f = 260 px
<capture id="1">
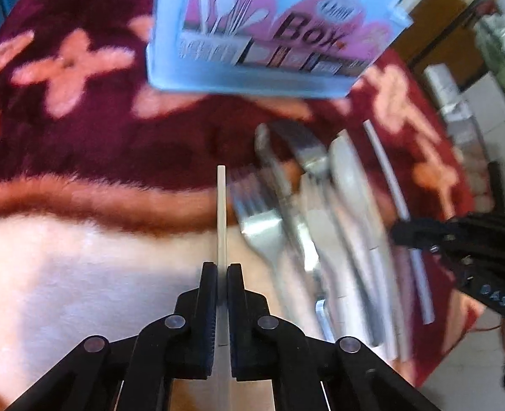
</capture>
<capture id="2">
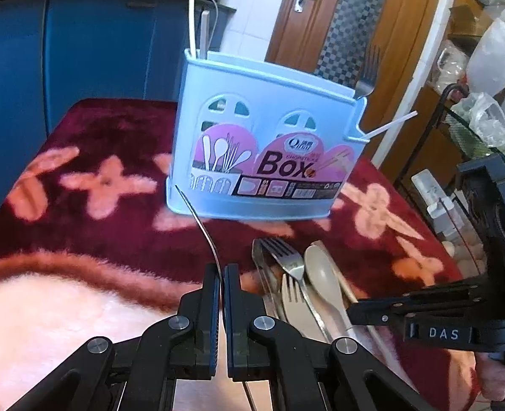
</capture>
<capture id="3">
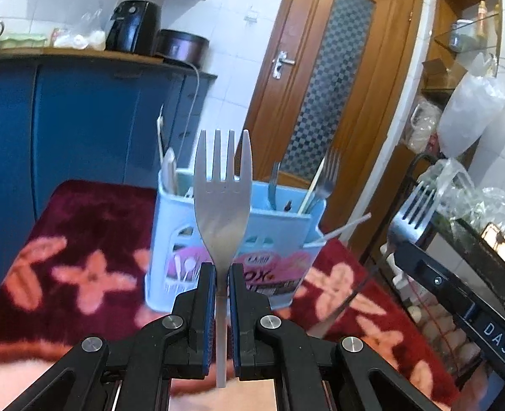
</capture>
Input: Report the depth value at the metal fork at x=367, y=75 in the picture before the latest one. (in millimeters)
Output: 241 millimetres.
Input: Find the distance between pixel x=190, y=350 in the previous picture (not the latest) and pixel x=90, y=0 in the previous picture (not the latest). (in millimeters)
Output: 759 millimetres.
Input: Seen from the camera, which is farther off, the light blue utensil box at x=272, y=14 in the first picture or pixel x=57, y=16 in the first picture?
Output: Pixel x=57, y=16 in the first picture.
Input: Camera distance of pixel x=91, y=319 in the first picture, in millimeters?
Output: 100 millimetres.
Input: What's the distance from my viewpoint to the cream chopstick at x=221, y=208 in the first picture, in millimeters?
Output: 139 millimetres.
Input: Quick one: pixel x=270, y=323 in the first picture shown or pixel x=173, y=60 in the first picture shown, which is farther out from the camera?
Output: Pixel x=173, y=60 in the first picture shown.
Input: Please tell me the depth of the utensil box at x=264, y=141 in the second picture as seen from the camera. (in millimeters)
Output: 208 millimetres.
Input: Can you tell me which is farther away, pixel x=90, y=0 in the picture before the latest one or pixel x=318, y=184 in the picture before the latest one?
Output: Pixel x=90, y=0 in the picture before the latest one.
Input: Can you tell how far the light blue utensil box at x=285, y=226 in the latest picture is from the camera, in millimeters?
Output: 248 millimetres.
